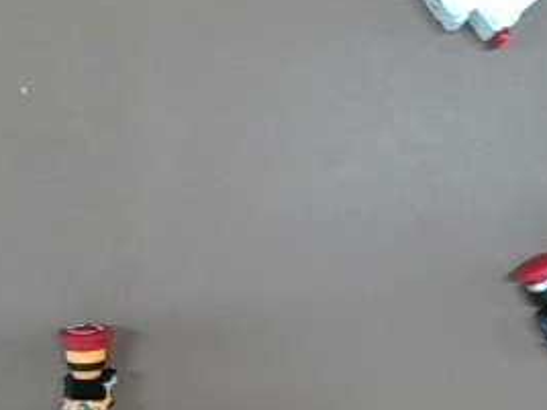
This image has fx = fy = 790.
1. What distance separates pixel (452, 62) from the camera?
about 604 millimetres
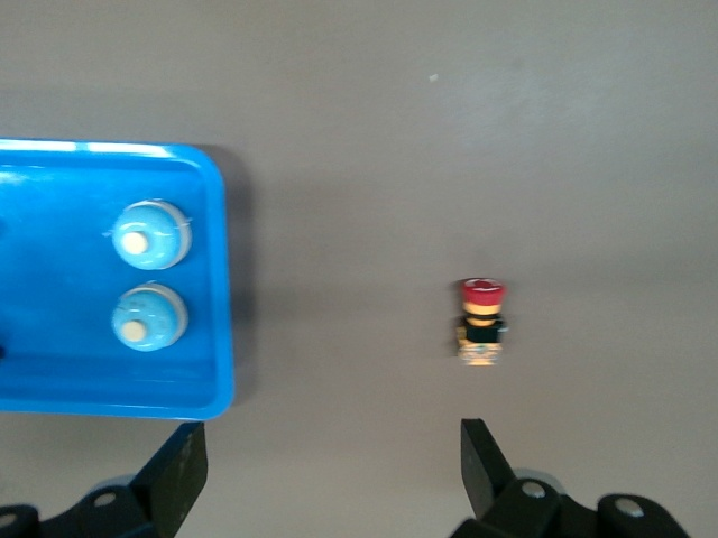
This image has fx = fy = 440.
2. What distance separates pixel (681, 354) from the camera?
about 425 millimetres
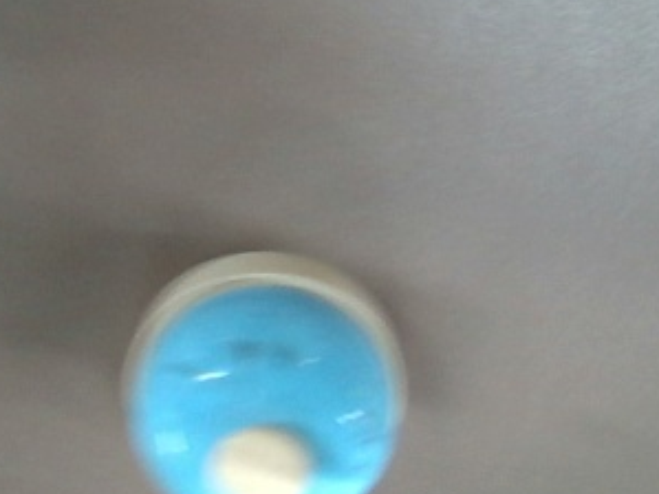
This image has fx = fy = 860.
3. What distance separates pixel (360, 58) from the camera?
about 185 millimetres
